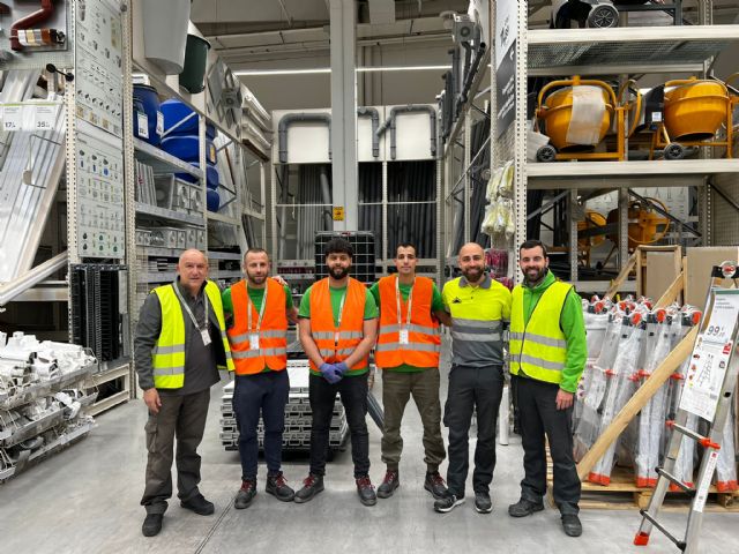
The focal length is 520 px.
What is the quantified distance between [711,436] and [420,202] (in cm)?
874

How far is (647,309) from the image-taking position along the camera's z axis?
3418 millimetres

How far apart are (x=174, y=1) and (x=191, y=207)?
2.45 m

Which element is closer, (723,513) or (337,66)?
(723,513)

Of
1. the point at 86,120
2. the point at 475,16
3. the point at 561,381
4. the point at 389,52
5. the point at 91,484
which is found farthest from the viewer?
the point at 389,52

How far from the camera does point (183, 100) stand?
6.82 metres

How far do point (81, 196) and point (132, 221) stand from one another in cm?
84

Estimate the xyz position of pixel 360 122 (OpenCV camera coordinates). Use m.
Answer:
(-0.18, -3.15, 10.60)

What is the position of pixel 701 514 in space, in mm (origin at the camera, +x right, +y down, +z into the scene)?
(1511, 1080, 2361)

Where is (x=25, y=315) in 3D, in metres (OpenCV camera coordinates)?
(-5.40, 0.61, 8.16)

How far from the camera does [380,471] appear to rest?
12.0 feet

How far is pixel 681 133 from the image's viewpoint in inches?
187

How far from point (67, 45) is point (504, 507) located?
5.27 m

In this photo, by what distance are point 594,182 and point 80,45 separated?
5143mm

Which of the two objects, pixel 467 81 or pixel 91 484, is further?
pixel 467 81

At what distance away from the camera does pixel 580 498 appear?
9.96ft

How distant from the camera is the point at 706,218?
226 inches

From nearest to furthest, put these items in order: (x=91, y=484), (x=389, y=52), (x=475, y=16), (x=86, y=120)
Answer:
(x=91, y=484), (x=86, y=120), (x=475, y=16), (x=389, y=52)

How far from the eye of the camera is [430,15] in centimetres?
1172

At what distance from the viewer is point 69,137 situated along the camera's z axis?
185 inches

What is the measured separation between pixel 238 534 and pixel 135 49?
5094mm

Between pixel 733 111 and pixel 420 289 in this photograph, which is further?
pixel 733 111

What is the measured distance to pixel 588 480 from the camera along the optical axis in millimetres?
3199
